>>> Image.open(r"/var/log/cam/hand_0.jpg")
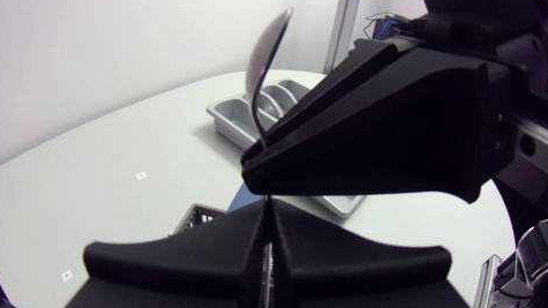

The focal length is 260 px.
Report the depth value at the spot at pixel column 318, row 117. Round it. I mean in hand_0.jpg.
0.08 m
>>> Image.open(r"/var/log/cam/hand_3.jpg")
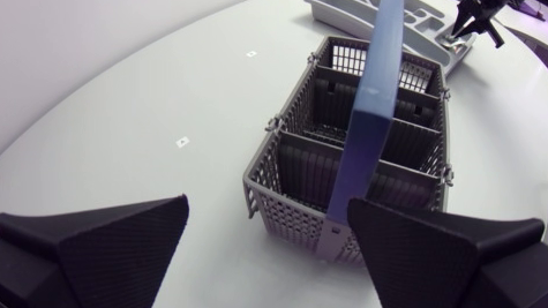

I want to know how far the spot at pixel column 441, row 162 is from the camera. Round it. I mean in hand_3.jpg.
0.18 m
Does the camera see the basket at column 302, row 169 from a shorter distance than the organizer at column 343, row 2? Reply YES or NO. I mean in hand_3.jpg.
YES
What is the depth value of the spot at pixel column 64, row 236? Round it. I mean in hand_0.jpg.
0.31 m
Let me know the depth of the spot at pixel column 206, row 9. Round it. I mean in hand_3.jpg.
0.64 m
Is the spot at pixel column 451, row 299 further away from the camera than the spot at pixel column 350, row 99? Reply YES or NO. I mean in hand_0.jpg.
NO
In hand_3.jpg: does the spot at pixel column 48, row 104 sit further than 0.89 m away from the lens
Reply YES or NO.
NO
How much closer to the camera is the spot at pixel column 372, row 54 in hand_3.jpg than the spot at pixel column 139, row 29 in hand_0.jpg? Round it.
0.44 m
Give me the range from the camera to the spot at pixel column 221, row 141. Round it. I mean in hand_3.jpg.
0.36 m
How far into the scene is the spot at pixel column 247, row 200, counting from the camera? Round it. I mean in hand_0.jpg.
0.17 m
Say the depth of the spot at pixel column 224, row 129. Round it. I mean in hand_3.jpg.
0.38 m
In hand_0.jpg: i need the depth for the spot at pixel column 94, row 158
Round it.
0.45 m
